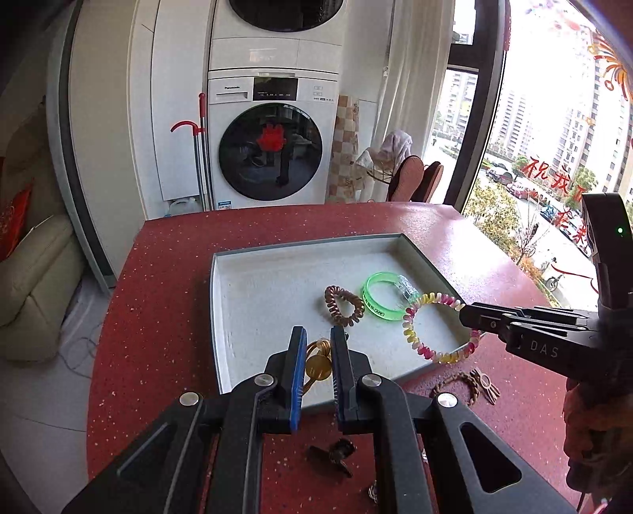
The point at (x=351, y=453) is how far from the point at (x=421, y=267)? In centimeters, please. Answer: Measured point to point, the point at (x=421, y=267) and the point at (x=351, y=453) are 27.6 centimeters apart.
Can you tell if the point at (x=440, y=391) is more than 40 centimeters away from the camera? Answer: no
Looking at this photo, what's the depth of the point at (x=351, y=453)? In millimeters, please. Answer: From the viewpoint of this photo, the point at (x=351, y=453) is 159 millimeters away.
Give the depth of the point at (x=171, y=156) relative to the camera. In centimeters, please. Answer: The estimated depth of the point at (x=171, y=156) from the camera is 88.8 centimeters.
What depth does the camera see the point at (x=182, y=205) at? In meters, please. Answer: The distance between the lens and the point at (x=182, y=205) is 1.076 meters.
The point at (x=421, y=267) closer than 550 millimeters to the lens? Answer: yes
